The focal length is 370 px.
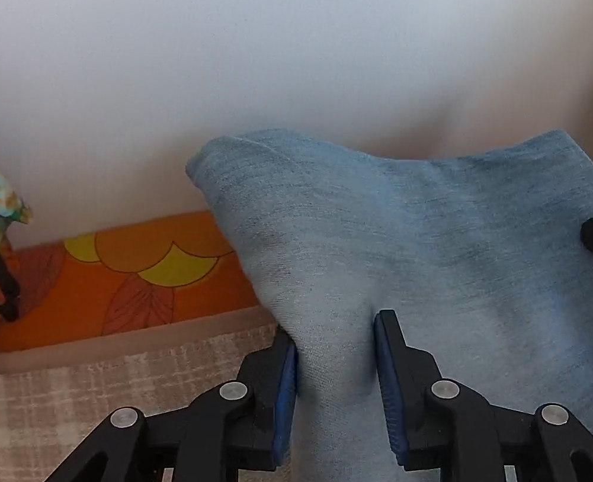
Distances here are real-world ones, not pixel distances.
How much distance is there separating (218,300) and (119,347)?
61mm

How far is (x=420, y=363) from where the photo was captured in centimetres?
9.1

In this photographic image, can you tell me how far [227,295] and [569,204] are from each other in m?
0.208

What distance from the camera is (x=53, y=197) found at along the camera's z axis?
0.190 meters

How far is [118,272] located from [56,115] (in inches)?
3.82

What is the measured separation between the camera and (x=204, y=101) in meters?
0.184

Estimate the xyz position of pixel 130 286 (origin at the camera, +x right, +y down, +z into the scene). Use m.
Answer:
(-0.097, 0.027, 0.194)

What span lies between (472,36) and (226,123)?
0.168 meters

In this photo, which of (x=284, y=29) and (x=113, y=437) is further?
(x=284, y=29)

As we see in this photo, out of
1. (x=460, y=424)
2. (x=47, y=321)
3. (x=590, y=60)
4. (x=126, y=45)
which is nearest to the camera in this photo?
(x=460, y=424)

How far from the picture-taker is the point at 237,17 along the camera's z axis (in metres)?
0.153

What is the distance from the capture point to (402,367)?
0.090m

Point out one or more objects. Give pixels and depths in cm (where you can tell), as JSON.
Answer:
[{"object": "beige checked cloth", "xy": [17, 426]}, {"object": "orange patterned cushion", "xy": [135, 283], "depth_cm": 19.5}]

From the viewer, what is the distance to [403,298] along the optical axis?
0.484 feet

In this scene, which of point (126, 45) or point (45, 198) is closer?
point (126, 45)

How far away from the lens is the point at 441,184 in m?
0.194

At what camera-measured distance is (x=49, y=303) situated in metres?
0.180

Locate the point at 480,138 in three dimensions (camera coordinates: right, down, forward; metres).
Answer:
(0.152, -0.086, 0.267)
